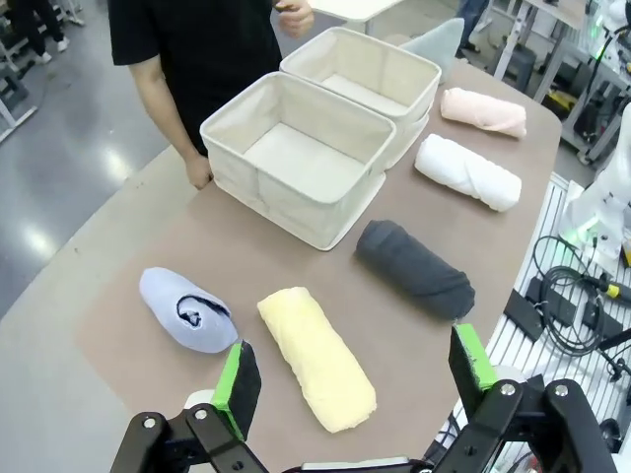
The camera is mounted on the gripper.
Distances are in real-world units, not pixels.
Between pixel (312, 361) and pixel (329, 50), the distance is sixty-seven centimetres.
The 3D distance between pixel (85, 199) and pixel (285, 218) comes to one hundred seventy centimetres.
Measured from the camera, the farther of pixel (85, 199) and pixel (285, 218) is pixel (85, 199).
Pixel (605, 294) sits seventy-one centimetres from the camera.
